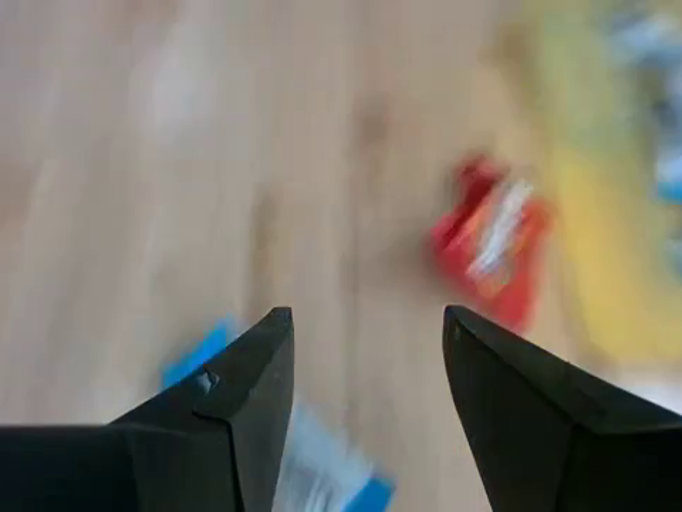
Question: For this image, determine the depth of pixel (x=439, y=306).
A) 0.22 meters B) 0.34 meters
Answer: A)

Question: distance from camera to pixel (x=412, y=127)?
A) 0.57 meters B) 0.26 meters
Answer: B)

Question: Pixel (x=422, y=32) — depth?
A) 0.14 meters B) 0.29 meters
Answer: B)

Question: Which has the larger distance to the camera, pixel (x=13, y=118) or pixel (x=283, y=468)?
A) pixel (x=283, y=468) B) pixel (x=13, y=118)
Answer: B)

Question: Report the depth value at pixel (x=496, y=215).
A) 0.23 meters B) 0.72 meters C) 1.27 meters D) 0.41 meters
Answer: A)

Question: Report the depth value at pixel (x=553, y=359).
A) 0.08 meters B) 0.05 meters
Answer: A)

